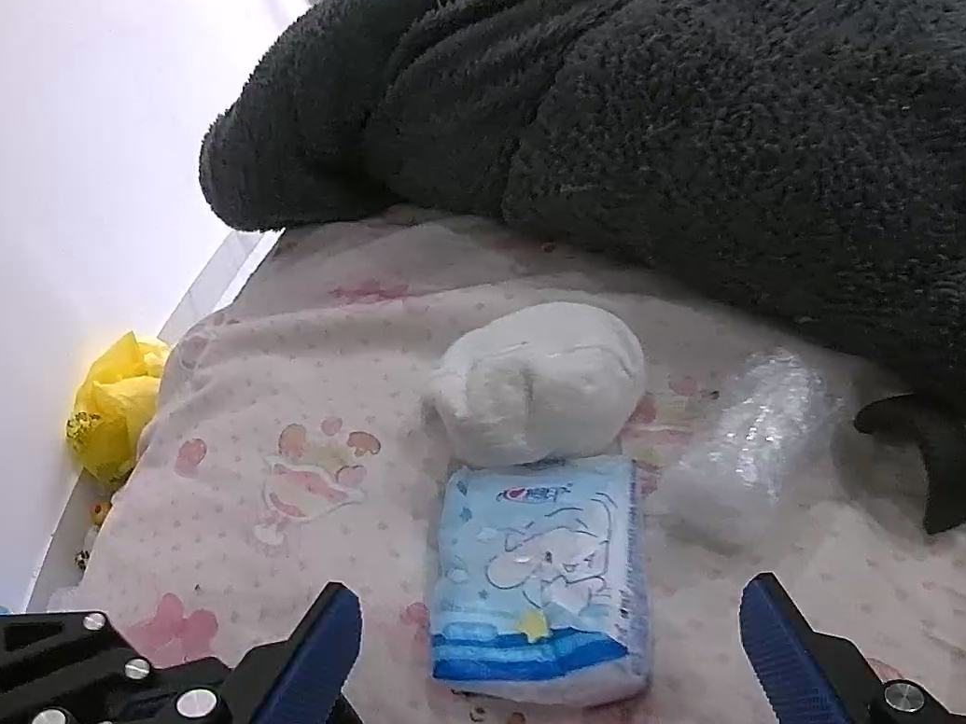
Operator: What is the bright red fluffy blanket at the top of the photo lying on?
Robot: The fluffy blanket is dark grey, not red; it's on the patterned sheet.
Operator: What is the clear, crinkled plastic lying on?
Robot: The clear, crinkled plastic is lying on the pale pink patterned sheet.
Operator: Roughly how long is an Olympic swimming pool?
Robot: 50 metres
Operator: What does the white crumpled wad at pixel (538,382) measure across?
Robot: 0.071 m
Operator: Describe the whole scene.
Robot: A robot gripper reaches over a bed with a pale pink patterned sheet. A blue packet with a cartoon character, a soft white object and some clear plastic lie on it, with a fluffy dark blanket behind them. A crumpled yellow bag sits between the bed and a white wall.
